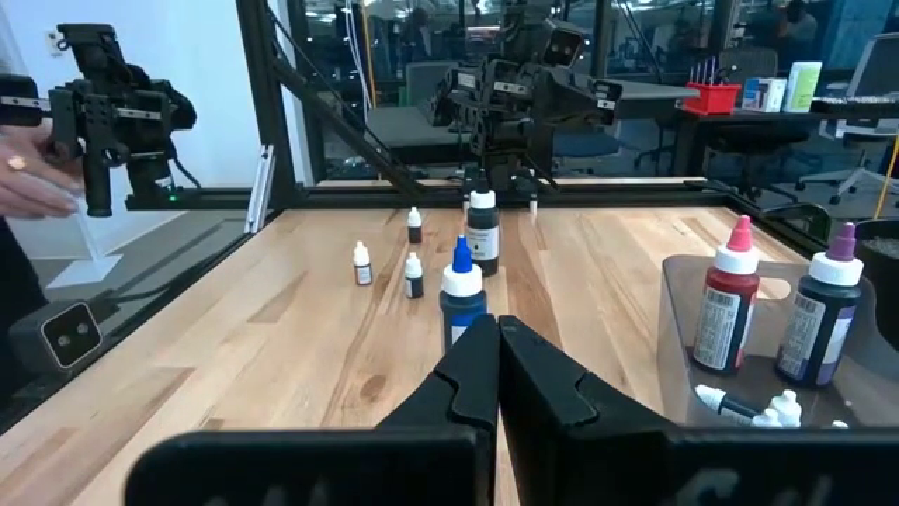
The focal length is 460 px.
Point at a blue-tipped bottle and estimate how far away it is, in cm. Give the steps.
Pixel: (464, 295)
Opposite edges: (440, 294), (484, 291)
Span in the image = sqrt((484 - 440)**2 + (294 - 291)**2) = 44 px
True span ~ 3.1 cm
Depth = focal length * true span / span in the image = 460 * 3.1 / 44 = 32.4 cm
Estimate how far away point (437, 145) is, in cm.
101.5
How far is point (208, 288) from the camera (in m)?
0.514
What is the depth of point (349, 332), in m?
0.425
